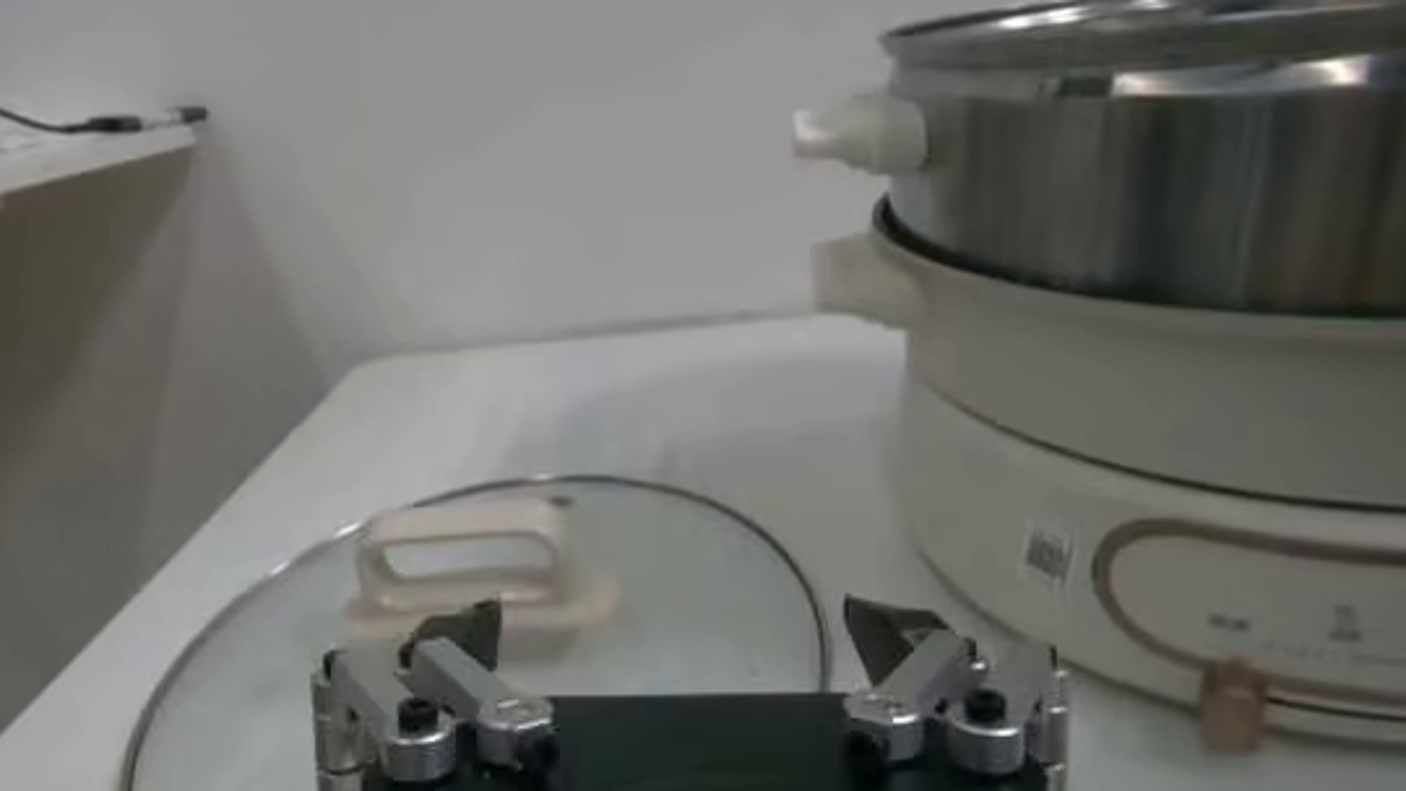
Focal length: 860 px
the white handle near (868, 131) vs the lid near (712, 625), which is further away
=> the lid
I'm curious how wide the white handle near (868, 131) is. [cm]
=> approximately 4.6 cm
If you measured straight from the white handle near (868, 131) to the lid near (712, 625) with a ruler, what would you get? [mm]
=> approximately 203 mm
